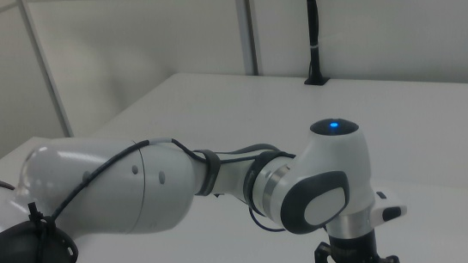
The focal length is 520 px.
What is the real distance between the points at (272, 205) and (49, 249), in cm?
31.8
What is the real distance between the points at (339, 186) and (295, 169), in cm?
6.5
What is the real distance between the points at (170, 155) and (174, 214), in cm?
6.7
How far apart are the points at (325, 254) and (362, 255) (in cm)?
9.2
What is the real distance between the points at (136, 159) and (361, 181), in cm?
34.4
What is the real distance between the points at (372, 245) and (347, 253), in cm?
4.3
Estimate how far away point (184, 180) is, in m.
0.59
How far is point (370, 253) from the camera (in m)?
0.83
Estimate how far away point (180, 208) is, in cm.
59.5
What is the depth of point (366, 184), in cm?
76.6
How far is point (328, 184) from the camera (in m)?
0.71
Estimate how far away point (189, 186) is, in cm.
60.2
